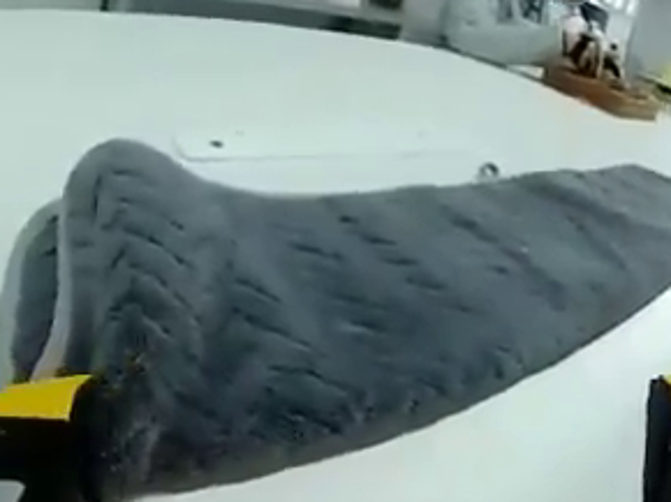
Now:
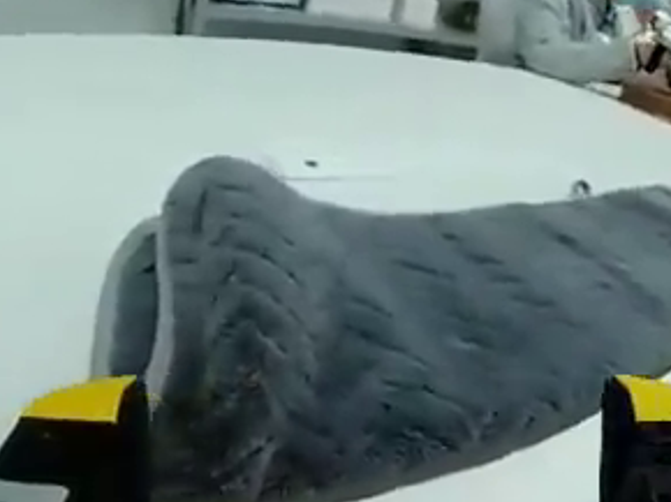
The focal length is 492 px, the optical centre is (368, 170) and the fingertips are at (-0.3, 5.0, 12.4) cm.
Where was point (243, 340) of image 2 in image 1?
[129, 323]
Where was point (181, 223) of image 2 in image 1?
[80, 206]
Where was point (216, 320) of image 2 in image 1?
[104, 304]
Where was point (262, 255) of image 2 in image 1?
[149, 239]
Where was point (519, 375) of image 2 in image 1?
[407, 359]
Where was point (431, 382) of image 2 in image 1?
[316, 366]
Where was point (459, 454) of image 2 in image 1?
[342, 436]
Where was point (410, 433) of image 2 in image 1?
[291, 416]
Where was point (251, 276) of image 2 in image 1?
[138, 260]
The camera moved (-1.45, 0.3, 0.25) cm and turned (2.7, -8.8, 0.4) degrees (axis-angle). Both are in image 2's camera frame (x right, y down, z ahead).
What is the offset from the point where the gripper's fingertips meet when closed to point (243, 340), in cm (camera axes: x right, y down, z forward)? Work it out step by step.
Same point in image 1: (129, 323)
Lens distortion: too large to triangulate
Depth by eye ≈ 14.5 cm
Right of the camera ≈ -4.0 cm
Down from the camera ≈ 5.4 cm
From the fingertips = (right, down, depth) − fingertips = (-4.0, 5.4, 14.5) − (-0.3, 5.0, 12.4) = (-3.7, 0.4, 2.1) cm
Between the fingers? no
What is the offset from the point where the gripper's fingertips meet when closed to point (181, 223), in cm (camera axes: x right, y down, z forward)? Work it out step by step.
Same point in image 1: (80, 206)
Lens distortion: too large to triangulate
Depth by eye ≈ 18.3 cm
Right of the camera ≈ -7.4 cm
Down from the camera ≈ 2.1 cm
From the fingertips = (right, down, depth) − fingertips = (-7.4, 2.1, 18.3) − (-0.3, 5.0, 12.4) = (-7.1, -2.9, 5.9) cm
Between the fingers? no
